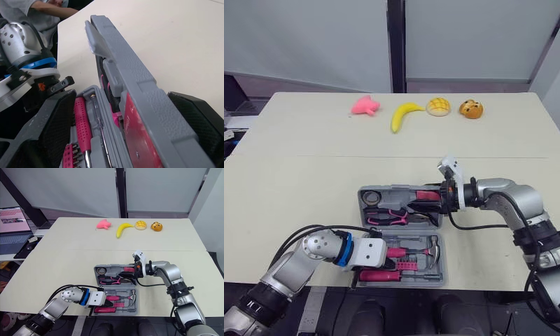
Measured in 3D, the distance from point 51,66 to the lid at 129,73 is 18.6 cm.
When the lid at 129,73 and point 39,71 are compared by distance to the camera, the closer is the lid at 129,73.
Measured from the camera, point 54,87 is 19.1 cm away.
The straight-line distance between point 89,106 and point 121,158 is 10.5 cm.
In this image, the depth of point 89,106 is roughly 24.7 cm.
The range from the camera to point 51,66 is 22.7 cm.
